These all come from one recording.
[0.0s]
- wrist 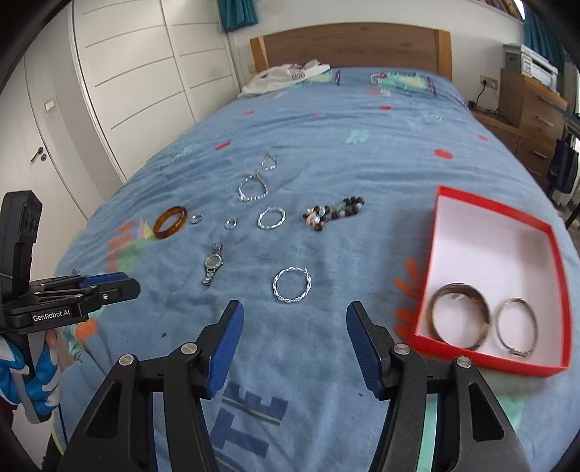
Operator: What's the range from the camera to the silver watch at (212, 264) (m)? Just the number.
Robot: 0.274
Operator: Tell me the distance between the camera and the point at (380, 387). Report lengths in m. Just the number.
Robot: 0.060
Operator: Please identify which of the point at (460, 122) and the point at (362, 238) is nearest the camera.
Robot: point at (362, 238)
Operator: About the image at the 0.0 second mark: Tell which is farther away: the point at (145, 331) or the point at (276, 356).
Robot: point at (145, 331)
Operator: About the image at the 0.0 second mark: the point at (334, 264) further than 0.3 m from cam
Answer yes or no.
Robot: no
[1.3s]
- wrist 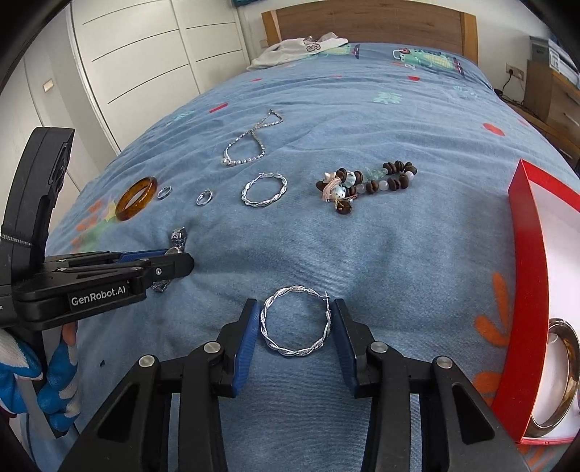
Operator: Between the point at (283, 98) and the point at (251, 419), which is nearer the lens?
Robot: point at (251, 419)
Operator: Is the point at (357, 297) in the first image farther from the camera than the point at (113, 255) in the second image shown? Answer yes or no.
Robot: yes
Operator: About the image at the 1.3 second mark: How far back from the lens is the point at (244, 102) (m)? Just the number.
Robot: 0.393
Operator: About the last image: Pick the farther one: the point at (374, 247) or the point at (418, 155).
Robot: point at (418, 155)
